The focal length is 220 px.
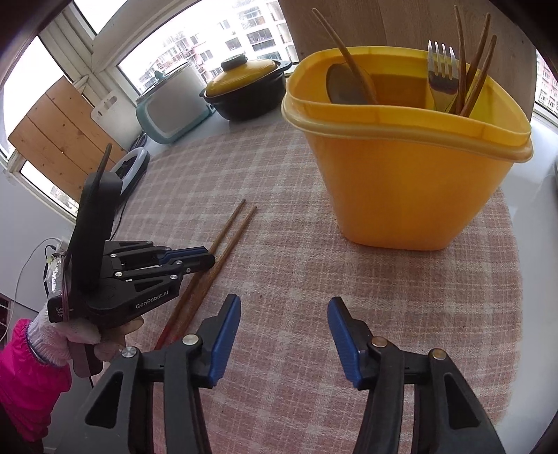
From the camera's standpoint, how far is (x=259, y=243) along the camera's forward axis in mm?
226

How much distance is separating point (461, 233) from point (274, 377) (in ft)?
0.74

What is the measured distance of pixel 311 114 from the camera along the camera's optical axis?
3.02 inches

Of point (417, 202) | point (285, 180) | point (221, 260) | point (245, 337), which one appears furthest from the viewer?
point (285, 180)

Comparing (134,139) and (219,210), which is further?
(134,139)

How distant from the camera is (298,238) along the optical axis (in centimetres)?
21.5

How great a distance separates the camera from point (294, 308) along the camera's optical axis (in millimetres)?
185

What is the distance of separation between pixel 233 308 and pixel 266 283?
101 mm

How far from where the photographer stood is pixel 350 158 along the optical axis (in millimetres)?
90

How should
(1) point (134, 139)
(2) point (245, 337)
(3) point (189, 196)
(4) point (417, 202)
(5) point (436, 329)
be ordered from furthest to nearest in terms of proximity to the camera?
(1) point (134, 139) > (3) point (189, 196) > (2) point (245, 337) > (5) point (436, 329) > (4) point (417, 202)

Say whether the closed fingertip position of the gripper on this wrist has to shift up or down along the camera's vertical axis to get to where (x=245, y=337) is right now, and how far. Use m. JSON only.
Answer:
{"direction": "down", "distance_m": 0.052}

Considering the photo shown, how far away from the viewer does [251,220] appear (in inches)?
9.63

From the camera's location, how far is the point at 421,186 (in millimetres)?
90

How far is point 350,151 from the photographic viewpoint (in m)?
0.09

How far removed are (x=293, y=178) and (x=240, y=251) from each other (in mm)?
108

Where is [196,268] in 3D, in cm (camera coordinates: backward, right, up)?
(-21.1, -8.8, -2.6)

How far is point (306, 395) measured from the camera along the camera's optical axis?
0.15m

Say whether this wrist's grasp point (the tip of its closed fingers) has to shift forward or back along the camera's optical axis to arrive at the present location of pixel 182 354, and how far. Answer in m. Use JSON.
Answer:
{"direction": "back", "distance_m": 0.063}

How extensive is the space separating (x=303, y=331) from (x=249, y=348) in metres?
0.05

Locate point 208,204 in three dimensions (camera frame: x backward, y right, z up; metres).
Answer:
(-0.282, -0.100, 0.053)

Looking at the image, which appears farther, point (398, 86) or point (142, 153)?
point (142, 153)

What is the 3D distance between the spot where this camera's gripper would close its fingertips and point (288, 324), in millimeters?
62

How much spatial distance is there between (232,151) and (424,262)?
313mm

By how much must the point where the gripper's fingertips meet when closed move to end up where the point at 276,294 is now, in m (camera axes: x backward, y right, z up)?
(-0.067, -0.005, -0.011)

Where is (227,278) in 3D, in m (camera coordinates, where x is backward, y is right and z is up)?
(-0.221, -0.056, -0.038)

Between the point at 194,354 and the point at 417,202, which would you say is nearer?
the point at 194,354

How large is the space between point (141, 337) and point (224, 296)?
150mm
